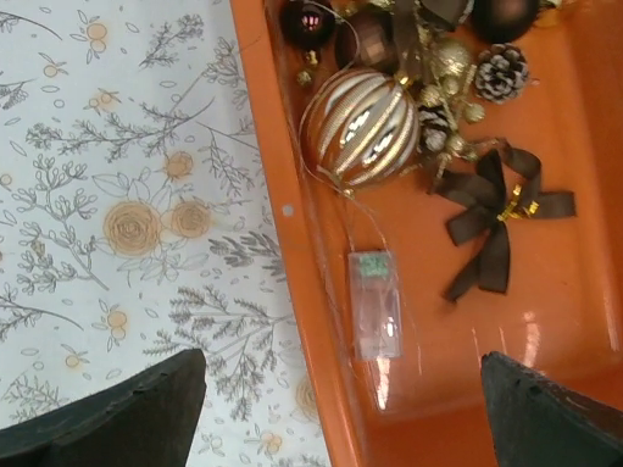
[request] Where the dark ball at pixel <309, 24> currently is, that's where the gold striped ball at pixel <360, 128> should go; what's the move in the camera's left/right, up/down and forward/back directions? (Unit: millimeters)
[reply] 33 millimetres left; 83 millimetres up; 37 millimetres forward.
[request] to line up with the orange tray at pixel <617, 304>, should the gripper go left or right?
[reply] Right.
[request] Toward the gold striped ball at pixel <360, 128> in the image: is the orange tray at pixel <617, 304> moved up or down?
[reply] Up.
